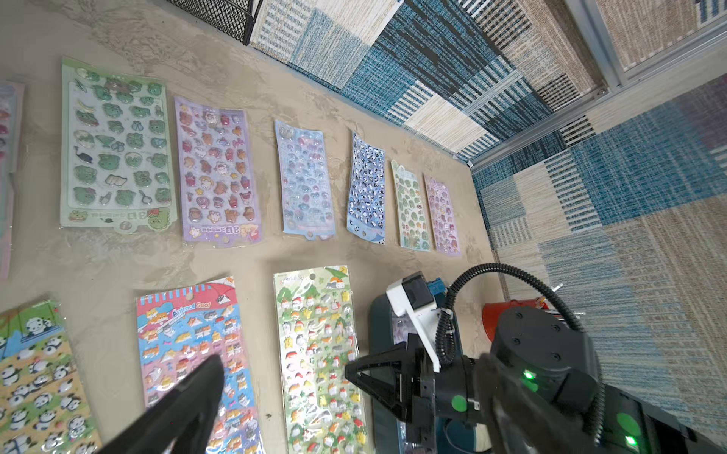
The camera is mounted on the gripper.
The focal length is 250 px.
I want to know how far the green sticker sheet at (x=117, y=174) is from the glossy lilac sticker sheet at (x=309, y=221). In cm, please. Round it. 24
how big is the glossy lilac sticker sheet at (x=309, y=221) lengthwise
In cm, please. Round it. 20
Depth-wise, which is further back, the glossy lilac sticker sheet at (x=309, y=221) or the green sticker sheet at (x=117, y=174)? glossy lilac sticker sheet
